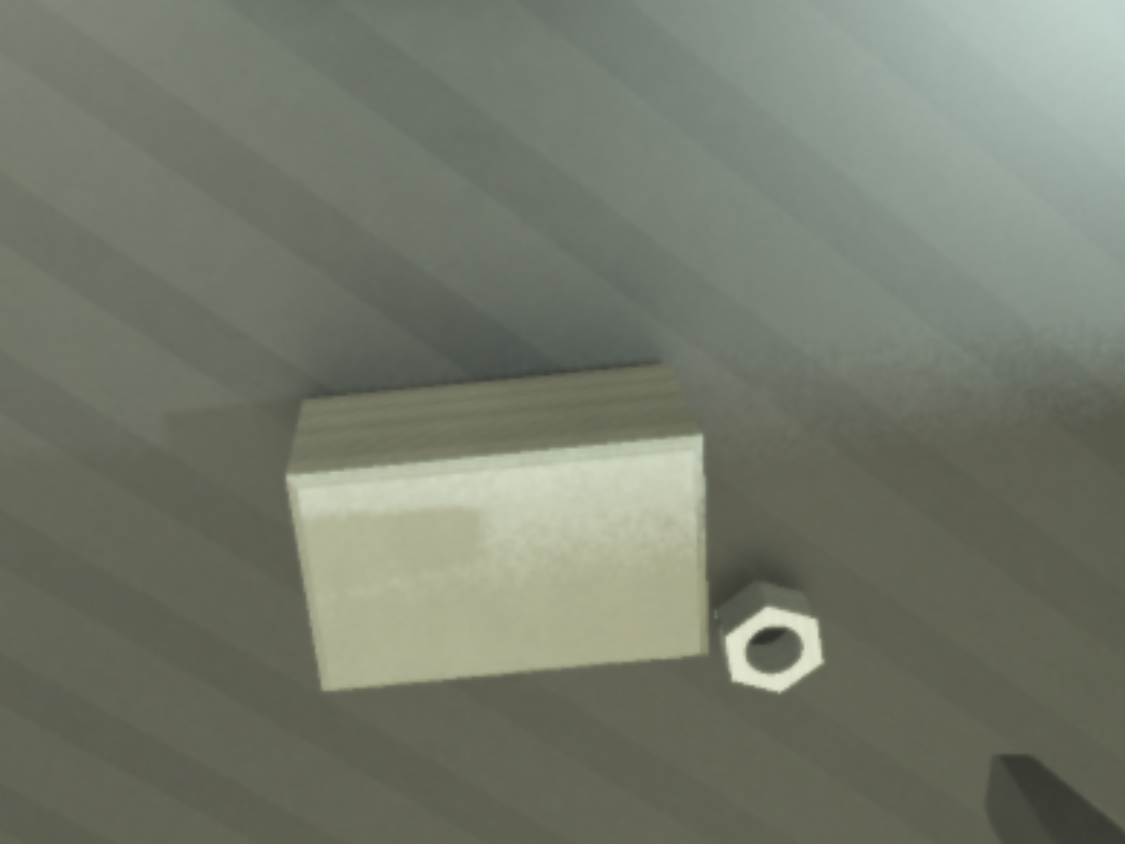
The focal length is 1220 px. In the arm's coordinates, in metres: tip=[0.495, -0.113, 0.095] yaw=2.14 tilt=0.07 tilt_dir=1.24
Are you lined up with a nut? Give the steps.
Nut: at (776, 654)
Spot straight below the gripper: (465, 486)
Gap right in the image ~ 0.046 m
Gap up in the image ~ -0.040 m
Image right, in the arm's axes = (cos(yaw), sin(yaw)) = (cos(2.14), sin(2.14)) = (-0.539, 0.842)
Image up, in the arm's axes = (-sin(yaw), cos(yaw)) = (-0.842, -0.539)
Move = gap right * image right + gap up * image up = 0.046 * (-0.539, 0.842) + (-0.040) * (-0.842, -0.539) = (0.009, 0.060) m
Target = tip + move = (0.495, -0.113) + (0.009, 0.060) = (0.504, -0.053) m
Distance to move = sqrt(0.009**2 + 0.060**2) = 0.061 m
Lined up (within 0.02 m)? 0.061 >= 0.02, so no
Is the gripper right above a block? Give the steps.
Block: at (501, 527)
Spot straight below the gripper: (465, 486)
Gap right in the image ~ 0.005 m
Gap up in the image ~ -0.005 m
Image right, in the arm's axes = (cos(yaw), sin(yaw)) = (cos(2.14), sin(2.14)) = (-0.539, 0.842)
Image up, in the arm's axes = (-sin(yaw), cos(yaw)) = (-0.842, -0.539)
Move = gap right * image right + gap up * image up = 0.005 * (-0.539, 0.842) + (-0.005) * (-0.842, -0.539) = (0.002, 0.007) m
Target = tip + move = (0.495, -0.113) + (0.002, 0.007) = (0.497, -0.106) m
Distance to move = sqrt(0.002**2 + 0.007**2) = 0.007 m
Lined up (within 0.02 m)? 0.007 < 0.02, so yes
